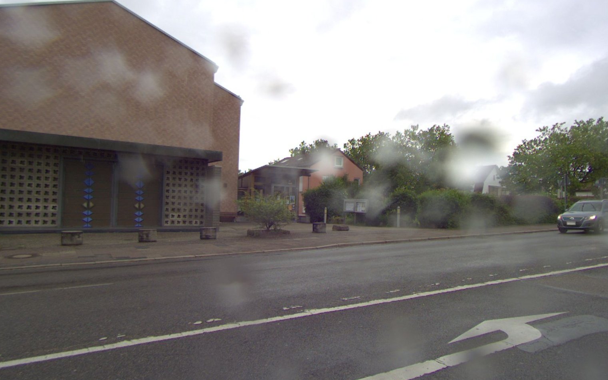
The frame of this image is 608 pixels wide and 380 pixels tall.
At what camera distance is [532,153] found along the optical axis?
50.7 metres

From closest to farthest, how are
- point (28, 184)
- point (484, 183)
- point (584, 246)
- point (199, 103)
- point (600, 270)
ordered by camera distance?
point (600, 270)
point (584, 246)
point (28, 184)
point (199, 103)
point (484, 183)

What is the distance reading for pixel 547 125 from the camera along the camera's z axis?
52696mm

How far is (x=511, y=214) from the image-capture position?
983 inches

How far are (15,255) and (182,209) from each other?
10.6 m

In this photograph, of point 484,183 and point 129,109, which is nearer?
point 129,109

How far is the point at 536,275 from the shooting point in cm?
745

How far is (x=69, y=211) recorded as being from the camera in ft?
57.2

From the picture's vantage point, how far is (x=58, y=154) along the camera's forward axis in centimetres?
1707

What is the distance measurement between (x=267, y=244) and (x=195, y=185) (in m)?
9.09

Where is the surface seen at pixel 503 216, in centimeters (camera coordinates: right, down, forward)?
(1223, 157, 2440)

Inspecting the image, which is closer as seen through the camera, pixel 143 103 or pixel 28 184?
pixel 28 184

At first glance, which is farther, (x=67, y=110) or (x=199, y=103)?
(x=199, y=103)

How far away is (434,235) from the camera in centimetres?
1676

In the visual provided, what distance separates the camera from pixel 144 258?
389 inches

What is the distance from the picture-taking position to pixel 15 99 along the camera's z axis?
19189mm

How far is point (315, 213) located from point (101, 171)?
16362 mm

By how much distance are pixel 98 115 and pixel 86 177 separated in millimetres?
4955

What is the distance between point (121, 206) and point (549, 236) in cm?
1853

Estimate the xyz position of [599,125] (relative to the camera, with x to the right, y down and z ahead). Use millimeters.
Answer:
(38013, -7954, 51470)

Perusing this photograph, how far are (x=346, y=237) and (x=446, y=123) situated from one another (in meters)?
60.5

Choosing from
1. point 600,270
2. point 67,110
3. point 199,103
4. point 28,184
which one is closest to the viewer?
point 600,270

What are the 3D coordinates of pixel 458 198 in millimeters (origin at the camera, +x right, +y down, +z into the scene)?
(8630, 476, 22232)
